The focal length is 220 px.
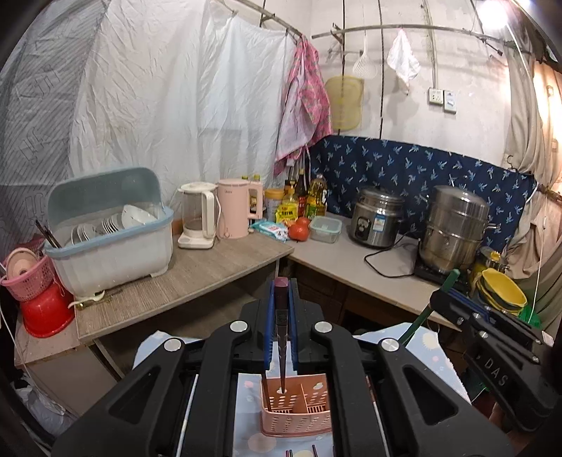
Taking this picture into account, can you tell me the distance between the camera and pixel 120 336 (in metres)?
0.455

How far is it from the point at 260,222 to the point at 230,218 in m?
0.215

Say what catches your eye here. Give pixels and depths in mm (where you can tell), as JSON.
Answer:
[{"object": "pink utensil basket", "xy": [299, 414]}, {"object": "bench", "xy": [197, 277], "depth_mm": 605}, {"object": "dark maroon chopstick", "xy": [281, 337]}]

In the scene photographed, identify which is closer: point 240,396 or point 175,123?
point 240,396

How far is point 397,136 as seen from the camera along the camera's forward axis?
1.057m

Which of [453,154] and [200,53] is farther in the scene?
[453,154]

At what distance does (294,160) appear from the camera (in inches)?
50.13

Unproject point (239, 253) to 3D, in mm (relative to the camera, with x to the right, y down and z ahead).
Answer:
(-154, 92, 774)

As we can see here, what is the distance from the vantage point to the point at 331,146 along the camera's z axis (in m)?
1.255

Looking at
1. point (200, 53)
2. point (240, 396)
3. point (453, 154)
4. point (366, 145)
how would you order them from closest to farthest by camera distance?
1. point (240, 396)
2. point (200, 53)
3. point (453, 154)
4. point (366, 145)

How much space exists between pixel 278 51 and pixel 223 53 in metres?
0.370

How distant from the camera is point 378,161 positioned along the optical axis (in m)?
1.083

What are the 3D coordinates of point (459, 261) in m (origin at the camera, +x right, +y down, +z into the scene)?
(0.687, 0.129, 0.619)

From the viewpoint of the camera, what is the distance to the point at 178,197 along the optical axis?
0.815 meters

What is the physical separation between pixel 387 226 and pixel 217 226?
0.735m

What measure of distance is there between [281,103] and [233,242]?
832 mm

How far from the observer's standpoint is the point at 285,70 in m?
1.015

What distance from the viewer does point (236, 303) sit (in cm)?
99.6
